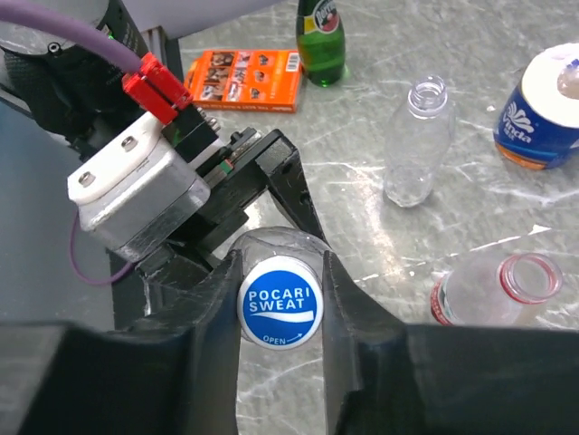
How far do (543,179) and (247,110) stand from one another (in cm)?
42.5

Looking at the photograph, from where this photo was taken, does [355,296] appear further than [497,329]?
Yes

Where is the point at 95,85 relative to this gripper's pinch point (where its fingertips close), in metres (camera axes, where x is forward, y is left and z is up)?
(0.040, 0.103, 0.088)

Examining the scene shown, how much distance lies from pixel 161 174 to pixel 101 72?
10.5cm

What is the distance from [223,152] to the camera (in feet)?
0.605

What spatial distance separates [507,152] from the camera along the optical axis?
0.456 meters

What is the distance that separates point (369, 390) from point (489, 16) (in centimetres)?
64.8

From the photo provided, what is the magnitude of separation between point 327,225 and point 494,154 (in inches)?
9.45

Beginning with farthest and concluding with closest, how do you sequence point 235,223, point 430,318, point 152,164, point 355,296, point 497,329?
1. point 430,318
2. point 235,223
3. point 152,164
4. point 355,296
5. point 497,329

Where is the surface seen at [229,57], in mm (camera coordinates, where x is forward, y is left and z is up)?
(576, 109, 257)

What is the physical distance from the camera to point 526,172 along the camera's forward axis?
45.3cm

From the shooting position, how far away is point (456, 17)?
1.793 ft

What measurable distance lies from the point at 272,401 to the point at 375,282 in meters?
0.191

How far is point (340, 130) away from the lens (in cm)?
52.3

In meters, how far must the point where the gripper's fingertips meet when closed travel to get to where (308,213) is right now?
0.076

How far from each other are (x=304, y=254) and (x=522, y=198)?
419mm

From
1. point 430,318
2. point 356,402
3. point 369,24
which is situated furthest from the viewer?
point 369,24

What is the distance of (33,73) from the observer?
0.173 meters

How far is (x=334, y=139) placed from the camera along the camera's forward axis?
0.521 metres

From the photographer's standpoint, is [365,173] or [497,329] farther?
[365,173]

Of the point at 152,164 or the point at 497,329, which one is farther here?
the point at 152,164

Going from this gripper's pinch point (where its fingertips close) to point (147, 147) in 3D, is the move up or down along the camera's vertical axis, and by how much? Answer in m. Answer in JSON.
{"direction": "up", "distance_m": 0.043}

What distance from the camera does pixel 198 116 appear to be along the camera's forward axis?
12.8 cm

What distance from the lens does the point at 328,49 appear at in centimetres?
48.2

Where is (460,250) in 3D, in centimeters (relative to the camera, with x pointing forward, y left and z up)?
(43.9, -20.3, -4.3)

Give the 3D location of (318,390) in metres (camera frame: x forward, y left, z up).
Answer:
(0.420, -0.027, -0.207)

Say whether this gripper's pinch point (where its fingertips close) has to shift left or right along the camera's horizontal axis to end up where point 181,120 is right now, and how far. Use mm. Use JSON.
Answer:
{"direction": "left", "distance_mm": 36}
